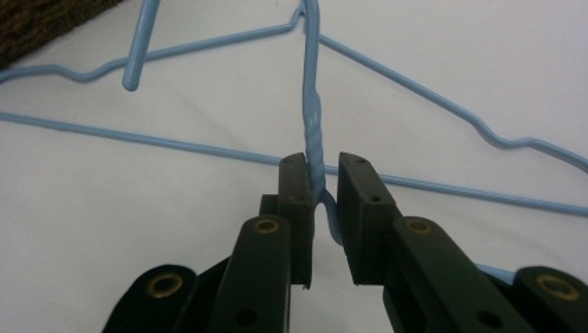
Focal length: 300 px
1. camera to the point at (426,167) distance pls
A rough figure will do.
18 cm
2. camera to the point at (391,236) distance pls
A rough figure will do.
7 cm
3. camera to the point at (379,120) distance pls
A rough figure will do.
19 cm
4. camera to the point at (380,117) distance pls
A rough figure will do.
19 cm
